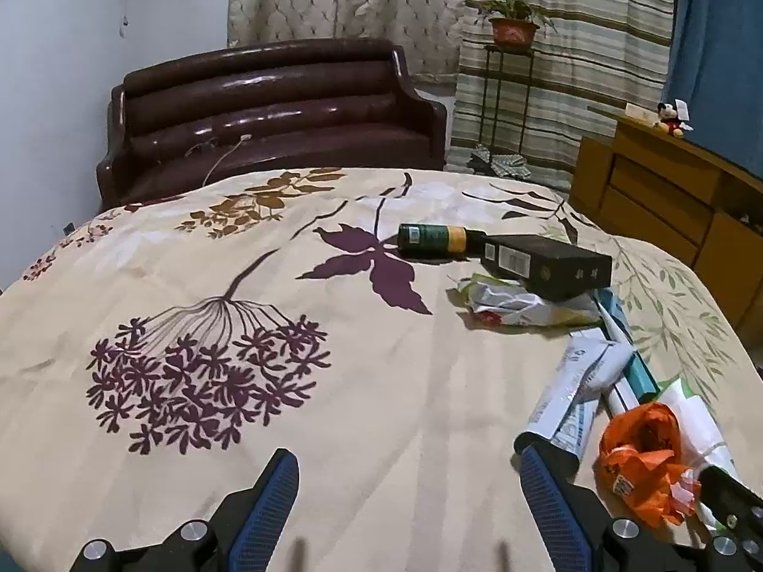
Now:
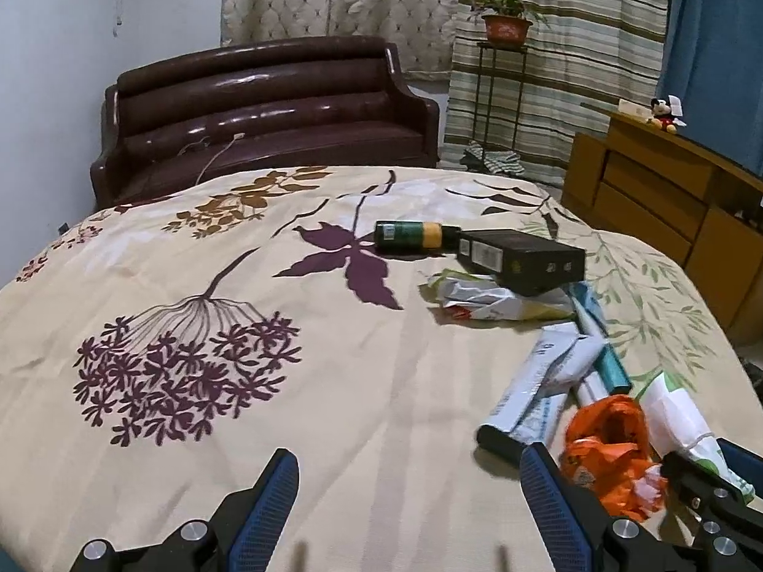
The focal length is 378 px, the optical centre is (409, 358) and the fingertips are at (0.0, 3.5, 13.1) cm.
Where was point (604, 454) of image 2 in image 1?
[644, 462]
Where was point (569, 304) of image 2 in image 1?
[595, 311]
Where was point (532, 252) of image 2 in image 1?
[562, 258]
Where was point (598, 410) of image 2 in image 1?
[633, 418]
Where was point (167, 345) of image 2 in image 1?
[187, 348]
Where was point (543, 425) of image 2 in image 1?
[579, 432]
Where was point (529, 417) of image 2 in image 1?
[566, 424]
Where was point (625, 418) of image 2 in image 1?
[660, 425]
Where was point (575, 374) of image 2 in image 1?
[607, 380]
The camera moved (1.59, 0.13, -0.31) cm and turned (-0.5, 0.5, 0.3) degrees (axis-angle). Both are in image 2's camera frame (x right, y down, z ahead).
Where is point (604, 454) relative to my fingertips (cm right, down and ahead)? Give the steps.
In image 1: (644, 462)
Lens distortion: too large to triangulate
Depth ≈ 13.4 cm
Right of the camera ≈ 7.9 cm
Down from the camera ≈ 3.9 cm
Offset = (right, down, depth) - fingertips = (7.9, 3.9, 13.4) - (0.0, 3.5, 13.1) = (7.9, 0.4, 0.3) cm
If I closed now, would that point be between the fingertips? no
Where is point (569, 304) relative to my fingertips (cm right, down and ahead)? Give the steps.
In image 1: (595, 311)
Lens distortion: too large to triangulate
Depth ≈ 23.4 cm
Right of the camera ≈ 10.7 cm
Down from the camera ≈ -3.6 cm
Offset = (right, down, depth) - fingertips = (10.7, -3.6, 23.4) - (0.0, 3.5, 13.1) = (10.7, -7.1, 10.3) cm
If I closed now, would that point be between the fingertips? no
